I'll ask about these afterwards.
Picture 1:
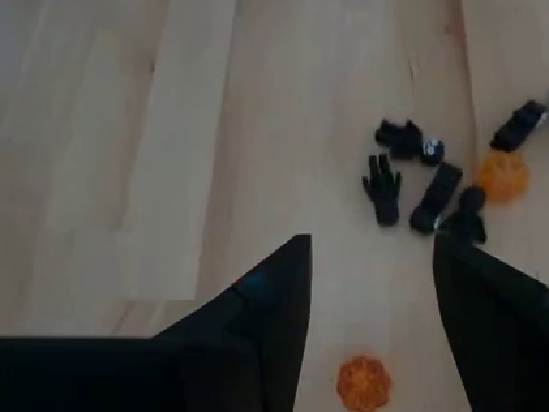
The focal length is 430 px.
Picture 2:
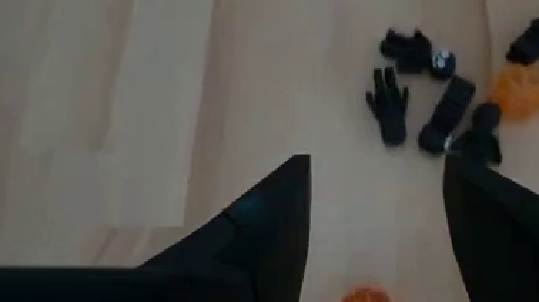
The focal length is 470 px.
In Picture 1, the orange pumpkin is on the right.
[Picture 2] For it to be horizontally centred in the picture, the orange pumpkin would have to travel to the left.
